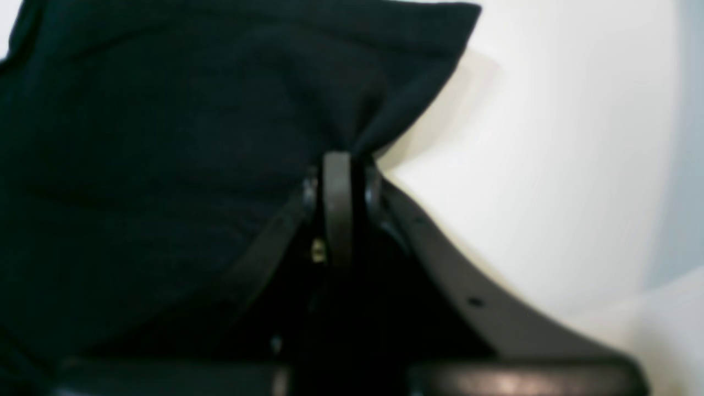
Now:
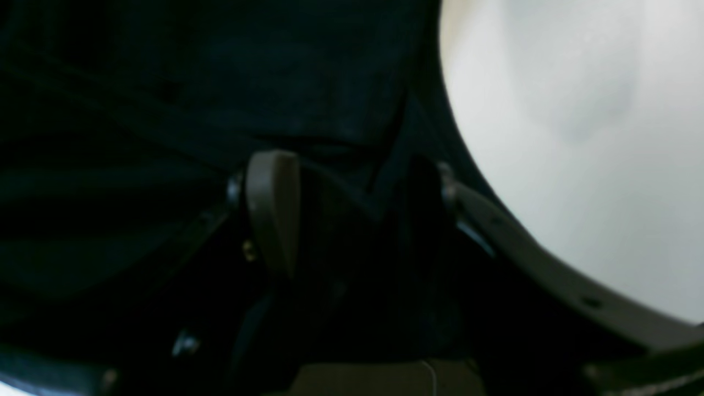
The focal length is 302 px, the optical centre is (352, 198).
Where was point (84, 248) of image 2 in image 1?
out of view
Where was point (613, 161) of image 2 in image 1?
out of view
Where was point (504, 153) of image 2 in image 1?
out of view
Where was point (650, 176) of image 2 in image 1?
out of view
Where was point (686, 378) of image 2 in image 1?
on the gripper
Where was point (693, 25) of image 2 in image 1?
out of view
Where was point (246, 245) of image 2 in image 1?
on the gripper
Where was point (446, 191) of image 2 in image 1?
on the gripper
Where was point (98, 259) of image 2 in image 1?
out of view
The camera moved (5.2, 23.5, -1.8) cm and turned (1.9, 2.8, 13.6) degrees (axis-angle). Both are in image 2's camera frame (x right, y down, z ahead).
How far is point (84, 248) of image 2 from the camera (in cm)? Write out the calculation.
In image 1: out of view, so can't triangulate
Estimated depth: about 12.4 cm
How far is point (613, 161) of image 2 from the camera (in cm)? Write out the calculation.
In image 1: out of view, so can't triangulate
Estimated depth: about 14.0 cm
